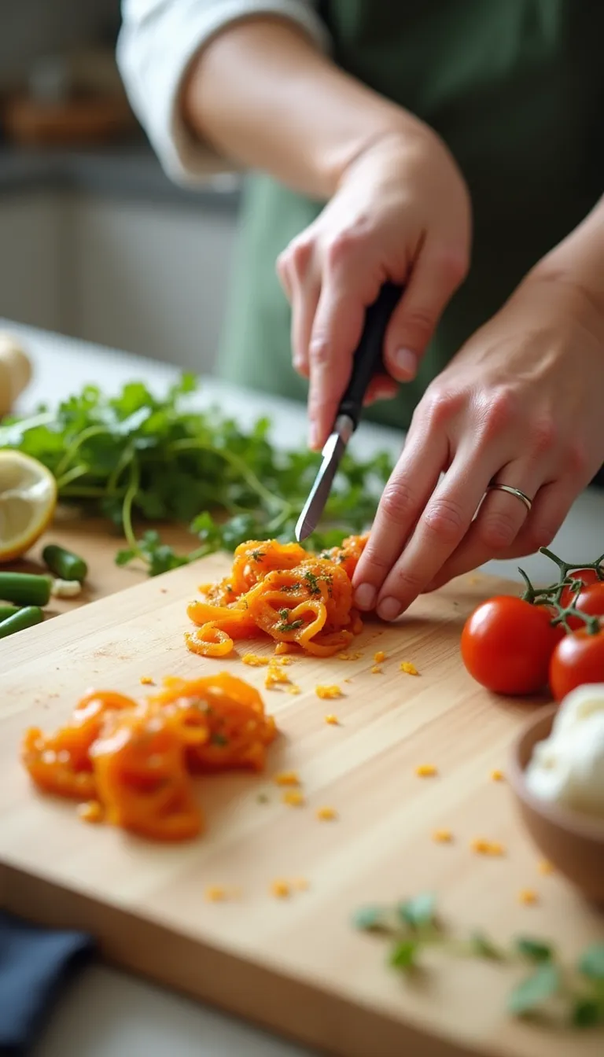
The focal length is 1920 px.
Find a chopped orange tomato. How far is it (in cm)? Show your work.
Pixel: (152, 753)
Edge pixels: (35, 782), (272, 719)
Size in pixels = √((272 − 35)² + (782 − 719)²) = 245 px
Actual size ≈ 9.5 cm
Depth = focal length × actual size ÷ size in pixels = 1920 × 9.5 ÷ 245 = 74.4 cm
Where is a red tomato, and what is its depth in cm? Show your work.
Pixel: (509, 645)
Edge pixels: (497, 596), (521, 694)
Size in pixels = √((521 − 497)² + (694 − 596)²) = 101 px
Actual size ≈ 4.2 cm
Depth = focal length × actual size ÷ size in pixels = 1920 × 4.2 ÷ 101 = 79.8 cm
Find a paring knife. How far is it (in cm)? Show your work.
Pixel: (351, 405)
Edge pixels: (300, 540), (394, 285)
Size in pixels = √((394 − 300)² + (540 − 285)²) = 272 px
Actual size ≈ 13.7 cm
Depth = focal length × actual size ÷ size in pixels = 1920 × 13.7 ÷ 272 = 96.7 cm
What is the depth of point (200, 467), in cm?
106.3
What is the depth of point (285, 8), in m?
1.14
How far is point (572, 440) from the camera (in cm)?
88.0
